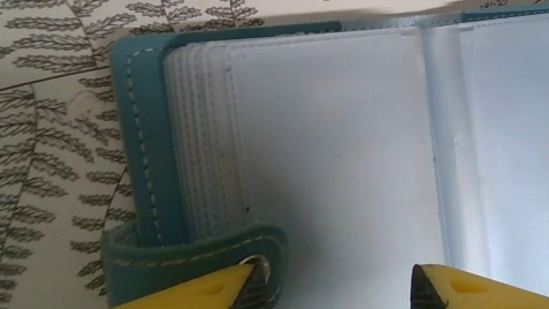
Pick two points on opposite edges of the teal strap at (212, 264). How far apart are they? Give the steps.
Real size ≈ 3.8 cm
Endpoints: (102, 264), (285, 265)
Apparent size = √((285 - 102)² + (265 - 264)²) = 183 px
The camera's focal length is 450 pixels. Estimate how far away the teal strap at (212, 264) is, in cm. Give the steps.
Distance from the camera = focal length · real size / apparent size = 450 · 3.8 / 183 = 9.3 cm
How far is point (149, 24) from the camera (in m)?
0.104
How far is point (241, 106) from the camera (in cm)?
10.1
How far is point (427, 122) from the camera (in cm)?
12.2
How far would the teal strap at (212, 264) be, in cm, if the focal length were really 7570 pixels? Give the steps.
Distance from the camera = focal length · real size / apparent size = 7570 · 3.8 / 183 = 157.2 cm
